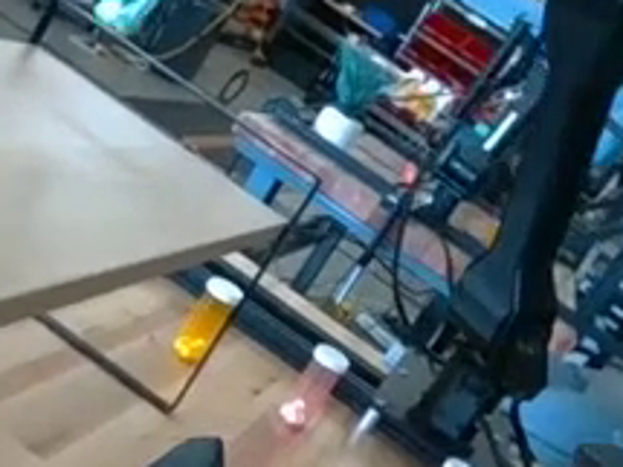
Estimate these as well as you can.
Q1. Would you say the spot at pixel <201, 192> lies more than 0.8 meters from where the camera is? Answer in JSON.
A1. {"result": false}

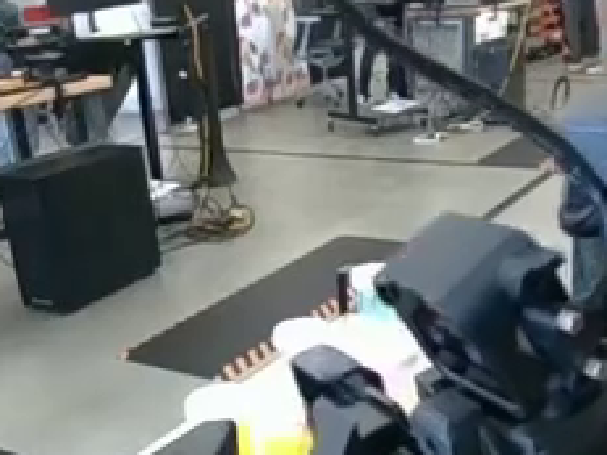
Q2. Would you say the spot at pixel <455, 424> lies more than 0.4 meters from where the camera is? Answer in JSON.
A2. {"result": false}

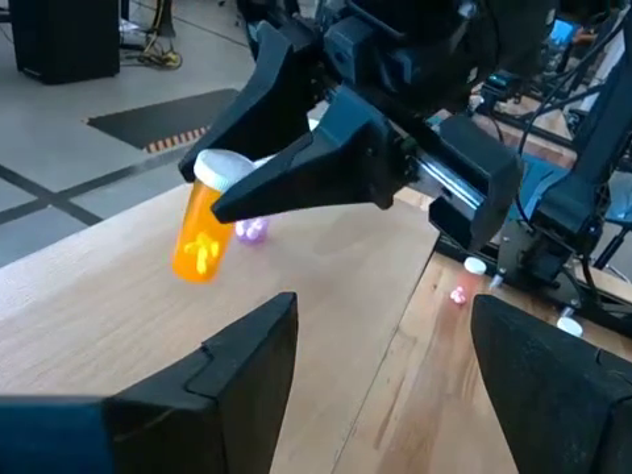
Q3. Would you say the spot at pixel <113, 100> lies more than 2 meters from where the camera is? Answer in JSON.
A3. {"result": true}

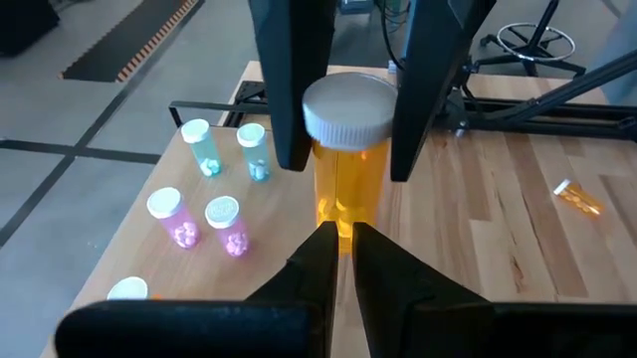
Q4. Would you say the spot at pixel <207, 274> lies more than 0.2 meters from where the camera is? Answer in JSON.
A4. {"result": true}

